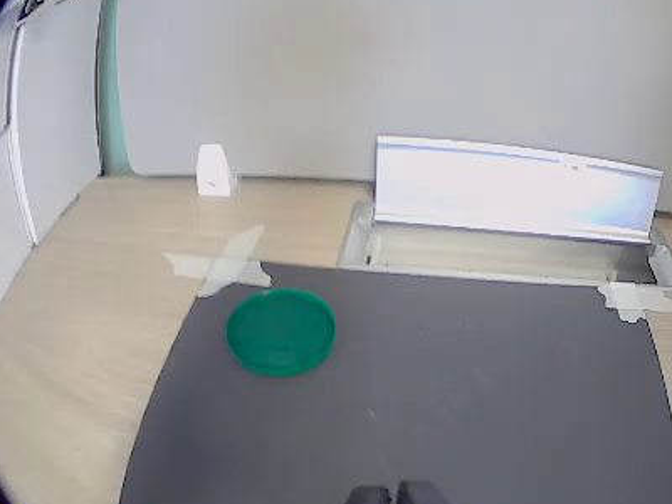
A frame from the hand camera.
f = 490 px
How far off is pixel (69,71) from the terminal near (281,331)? 47.5 cm
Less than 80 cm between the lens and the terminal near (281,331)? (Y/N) Y
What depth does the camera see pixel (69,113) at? 49.3 cm
